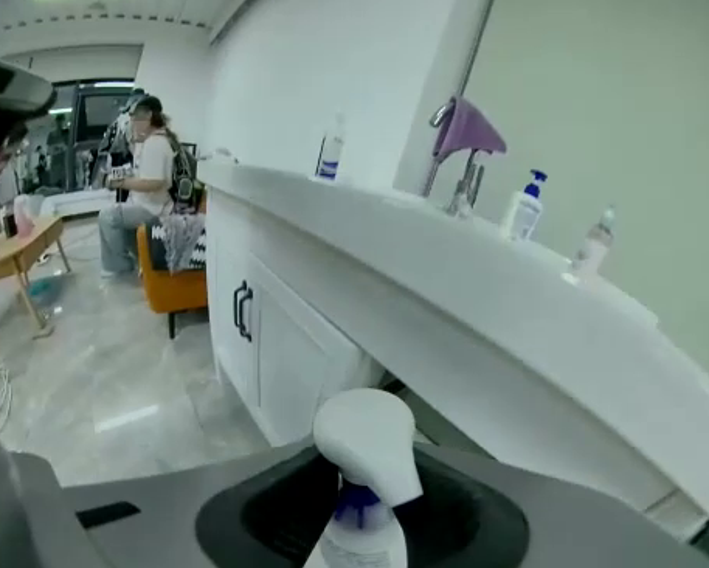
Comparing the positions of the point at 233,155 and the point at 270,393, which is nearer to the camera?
the point at 270,393

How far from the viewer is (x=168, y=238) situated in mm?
823

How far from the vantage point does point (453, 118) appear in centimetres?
40.6

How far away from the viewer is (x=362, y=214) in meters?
0.16

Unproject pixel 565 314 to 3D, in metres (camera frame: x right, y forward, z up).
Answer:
(0.093, 0.081, -0.010)

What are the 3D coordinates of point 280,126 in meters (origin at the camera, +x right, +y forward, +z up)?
(-0.419, 1.217, 0.893)

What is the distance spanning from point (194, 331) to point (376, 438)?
1.34 meters

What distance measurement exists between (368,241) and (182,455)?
914mm

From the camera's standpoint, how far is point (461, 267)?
0.12 m

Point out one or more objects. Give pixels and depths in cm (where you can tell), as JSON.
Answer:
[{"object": "white spray bottle", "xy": [346, 554]}, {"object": "purple cover", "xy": [464, 137], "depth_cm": 42.0}]

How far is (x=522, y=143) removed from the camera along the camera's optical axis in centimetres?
57.9

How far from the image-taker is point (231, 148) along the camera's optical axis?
5.946 ft

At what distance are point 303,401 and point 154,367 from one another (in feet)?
3.12

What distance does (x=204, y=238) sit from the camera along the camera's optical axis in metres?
0.92

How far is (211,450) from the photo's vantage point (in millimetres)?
605

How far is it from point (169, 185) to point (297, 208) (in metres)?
1.95

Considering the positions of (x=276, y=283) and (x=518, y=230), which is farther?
(x=518, y=230)

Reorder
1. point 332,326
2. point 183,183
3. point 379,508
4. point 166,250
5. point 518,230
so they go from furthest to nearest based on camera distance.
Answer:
point 183,183 → point 166,250 → point 518,230 → point 332,326 → point 379,508
